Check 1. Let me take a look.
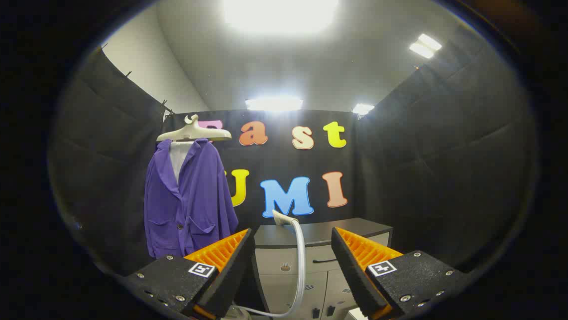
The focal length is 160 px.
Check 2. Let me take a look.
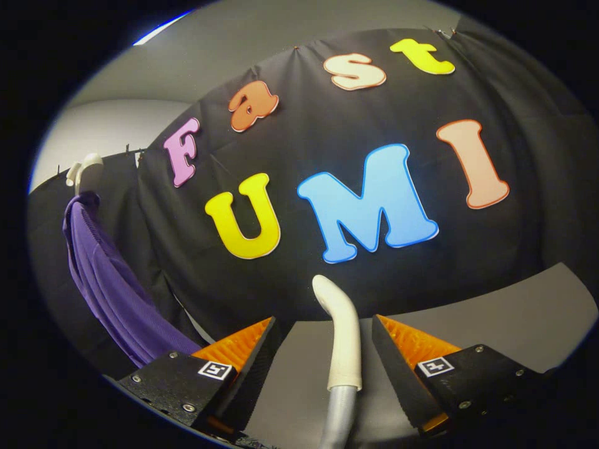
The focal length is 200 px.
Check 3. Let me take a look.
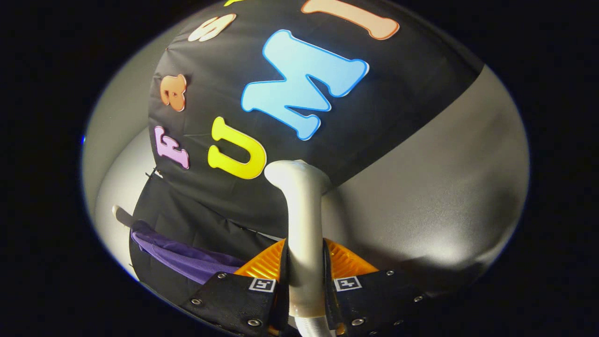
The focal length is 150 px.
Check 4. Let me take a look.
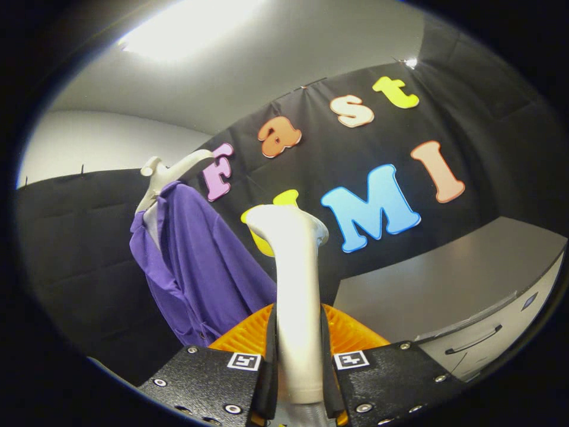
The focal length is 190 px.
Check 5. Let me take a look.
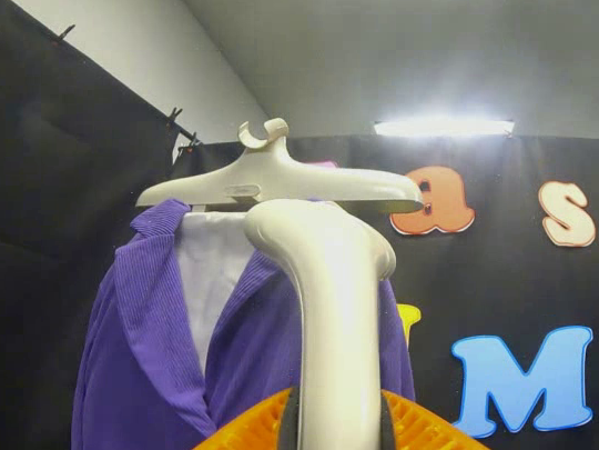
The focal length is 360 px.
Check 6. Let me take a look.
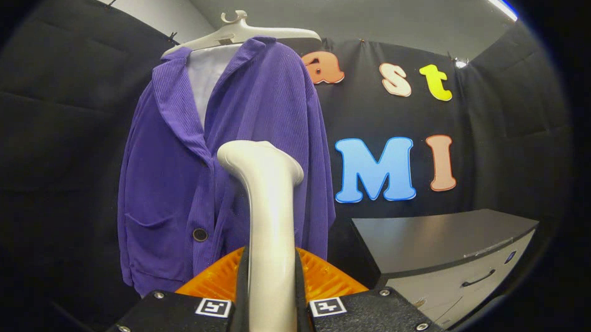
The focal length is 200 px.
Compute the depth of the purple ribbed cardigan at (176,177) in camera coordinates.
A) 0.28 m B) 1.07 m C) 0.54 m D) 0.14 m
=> A
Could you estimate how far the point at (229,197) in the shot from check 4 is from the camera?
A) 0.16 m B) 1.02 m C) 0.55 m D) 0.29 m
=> B
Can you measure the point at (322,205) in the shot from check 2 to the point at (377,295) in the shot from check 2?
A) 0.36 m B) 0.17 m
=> A
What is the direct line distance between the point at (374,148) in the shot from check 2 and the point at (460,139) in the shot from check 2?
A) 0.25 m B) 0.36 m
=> A
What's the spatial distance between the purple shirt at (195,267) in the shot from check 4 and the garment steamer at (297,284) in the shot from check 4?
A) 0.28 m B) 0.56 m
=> A
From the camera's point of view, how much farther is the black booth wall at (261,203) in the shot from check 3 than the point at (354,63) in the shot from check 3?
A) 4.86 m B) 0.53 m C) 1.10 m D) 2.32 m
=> B
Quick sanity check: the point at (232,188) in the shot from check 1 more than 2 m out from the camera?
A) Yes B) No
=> B
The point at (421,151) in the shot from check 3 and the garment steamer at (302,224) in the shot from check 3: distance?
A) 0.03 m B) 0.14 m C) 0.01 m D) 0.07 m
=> B
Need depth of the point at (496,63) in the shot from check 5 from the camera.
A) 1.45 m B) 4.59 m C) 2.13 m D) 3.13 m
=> C
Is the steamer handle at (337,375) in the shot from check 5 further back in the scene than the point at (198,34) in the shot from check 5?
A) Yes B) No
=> B
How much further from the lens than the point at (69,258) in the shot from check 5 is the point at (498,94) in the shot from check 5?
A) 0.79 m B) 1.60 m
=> B
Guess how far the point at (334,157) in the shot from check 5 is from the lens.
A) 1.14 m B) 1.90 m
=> A
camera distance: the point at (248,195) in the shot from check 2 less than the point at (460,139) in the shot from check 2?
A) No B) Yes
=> A
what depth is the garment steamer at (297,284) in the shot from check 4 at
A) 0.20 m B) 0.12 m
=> B
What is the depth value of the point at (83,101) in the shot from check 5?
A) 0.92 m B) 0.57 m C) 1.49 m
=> A
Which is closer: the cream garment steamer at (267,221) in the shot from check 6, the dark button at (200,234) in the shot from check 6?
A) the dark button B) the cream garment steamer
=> B
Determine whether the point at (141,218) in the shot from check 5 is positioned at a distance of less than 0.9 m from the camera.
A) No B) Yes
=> B
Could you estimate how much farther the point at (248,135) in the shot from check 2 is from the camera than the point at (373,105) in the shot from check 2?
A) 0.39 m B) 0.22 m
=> B
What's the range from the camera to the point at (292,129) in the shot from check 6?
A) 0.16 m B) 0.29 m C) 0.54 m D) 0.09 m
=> B
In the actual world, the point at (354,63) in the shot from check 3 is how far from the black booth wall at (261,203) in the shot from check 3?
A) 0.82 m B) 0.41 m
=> A
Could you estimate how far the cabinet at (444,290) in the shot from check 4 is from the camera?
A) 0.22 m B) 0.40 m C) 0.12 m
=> A
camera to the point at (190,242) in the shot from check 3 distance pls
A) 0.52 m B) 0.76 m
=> B
